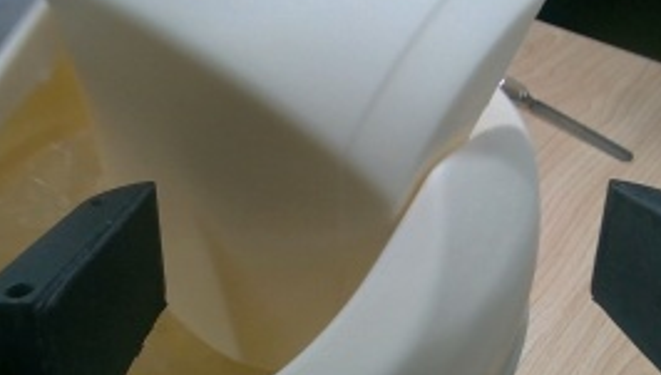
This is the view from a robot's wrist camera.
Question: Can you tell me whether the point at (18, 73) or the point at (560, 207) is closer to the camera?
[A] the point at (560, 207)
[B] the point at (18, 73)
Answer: B

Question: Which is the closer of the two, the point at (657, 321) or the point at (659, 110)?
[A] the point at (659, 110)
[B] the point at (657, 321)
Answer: B

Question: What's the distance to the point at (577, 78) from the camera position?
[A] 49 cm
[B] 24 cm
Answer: A

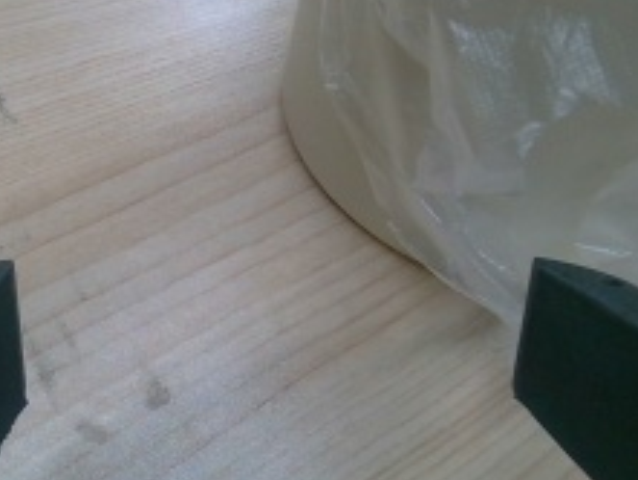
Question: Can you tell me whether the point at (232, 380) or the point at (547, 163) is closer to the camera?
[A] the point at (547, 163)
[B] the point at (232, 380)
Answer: A

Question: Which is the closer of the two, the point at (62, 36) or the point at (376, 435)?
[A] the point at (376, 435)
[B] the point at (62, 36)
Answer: A

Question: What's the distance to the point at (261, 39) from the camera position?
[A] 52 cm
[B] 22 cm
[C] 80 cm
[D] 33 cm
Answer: B

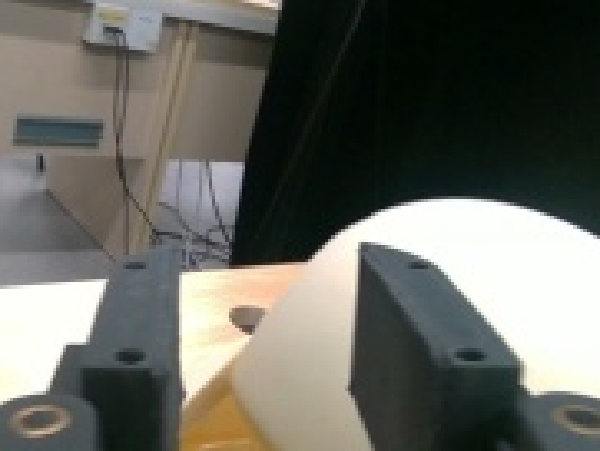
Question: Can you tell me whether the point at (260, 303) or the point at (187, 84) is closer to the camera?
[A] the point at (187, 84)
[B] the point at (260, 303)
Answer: B

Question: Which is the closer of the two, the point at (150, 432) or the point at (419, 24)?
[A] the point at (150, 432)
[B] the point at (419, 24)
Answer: A

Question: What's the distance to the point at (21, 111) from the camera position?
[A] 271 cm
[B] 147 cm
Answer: B

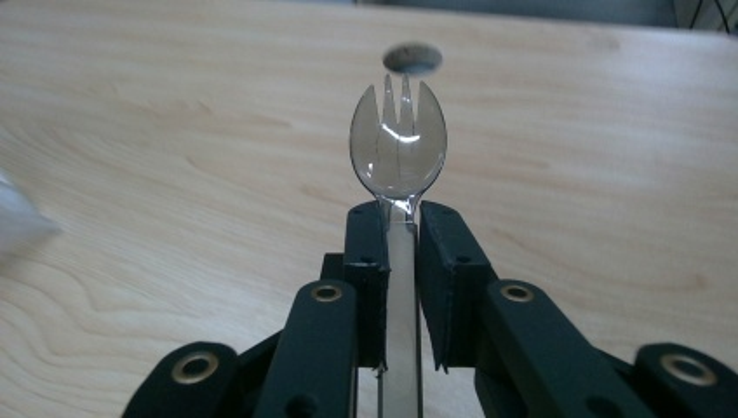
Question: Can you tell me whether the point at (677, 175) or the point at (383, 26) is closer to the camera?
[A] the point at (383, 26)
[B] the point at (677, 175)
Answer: B

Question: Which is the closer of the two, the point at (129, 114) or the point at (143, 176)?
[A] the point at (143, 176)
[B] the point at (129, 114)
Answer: A

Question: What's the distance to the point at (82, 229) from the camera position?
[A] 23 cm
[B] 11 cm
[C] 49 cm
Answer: A

